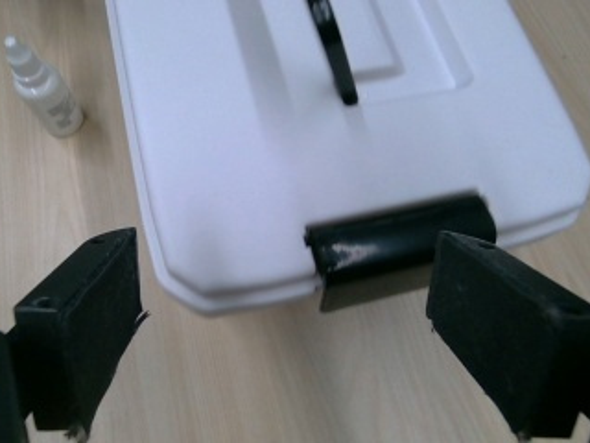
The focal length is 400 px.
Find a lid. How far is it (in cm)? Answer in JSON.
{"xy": [270, 139], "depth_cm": 15.4}
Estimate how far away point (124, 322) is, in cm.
8.9
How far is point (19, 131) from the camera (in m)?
0.311
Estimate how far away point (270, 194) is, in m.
0.147
